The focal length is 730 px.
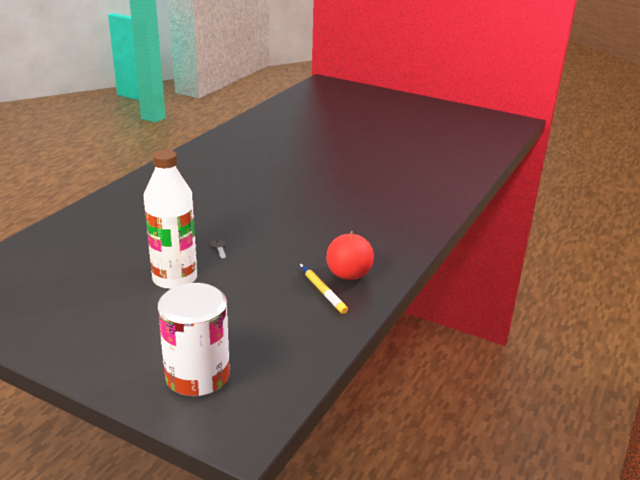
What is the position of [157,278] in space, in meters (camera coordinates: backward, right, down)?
(-1.006, -0.224, 0.053)

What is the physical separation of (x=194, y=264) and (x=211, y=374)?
24.1 cm

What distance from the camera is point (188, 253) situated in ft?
3.258

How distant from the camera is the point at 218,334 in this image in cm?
79.3

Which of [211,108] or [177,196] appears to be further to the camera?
[211,108]

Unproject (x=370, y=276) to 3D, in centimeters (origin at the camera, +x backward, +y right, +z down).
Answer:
(-104.8, 7.3, 5.2)

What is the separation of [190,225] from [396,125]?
27.77 inches

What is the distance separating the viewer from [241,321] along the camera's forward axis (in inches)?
37.28

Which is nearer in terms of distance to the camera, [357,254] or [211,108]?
[357,254]

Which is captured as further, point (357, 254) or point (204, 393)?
point (357, 254)

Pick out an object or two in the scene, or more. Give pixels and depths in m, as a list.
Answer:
- marker (325, 290): 0.996 m
- bottle (170, 224): 0.956 m

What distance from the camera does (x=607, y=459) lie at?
1597 millimetres

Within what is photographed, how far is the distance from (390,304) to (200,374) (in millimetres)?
300

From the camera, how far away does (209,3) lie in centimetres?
335.3

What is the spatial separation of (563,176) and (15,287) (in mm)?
2327

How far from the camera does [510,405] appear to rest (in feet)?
5.690

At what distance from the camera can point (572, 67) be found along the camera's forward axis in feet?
13.475

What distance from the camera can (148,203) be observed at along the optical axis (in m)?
0.949
